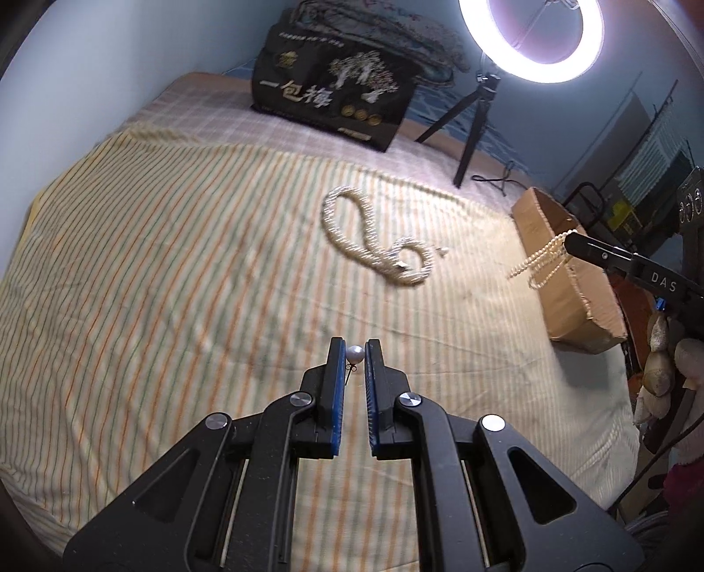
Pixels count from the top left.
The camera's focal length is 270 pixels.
Estimate the distance from the camera to the pearl earring at (354, 353). Give it in cm.

around 11.1 centimetres

In terms of depth, which comes first from the camera: the black printed bag at (334, 92) or the striped bedspread at (175, 263)?

the striped bedspread

What is the distance between the camera and the spot at (306, 419), in cm?

around 7.4 centimetres

I need to know if the spot at (434, 279) is closer than 32 centimetres to the camera. Yes or no?

yes

Depth check: which is nearer the camera, the spot at (291, 107) or the spot at (571, 290)?

the spot at (571, 290)

Which of the spot at (324, 218) or the spot at (423, 350) is the shorter distance from the camera?

the spot at (423, 350)

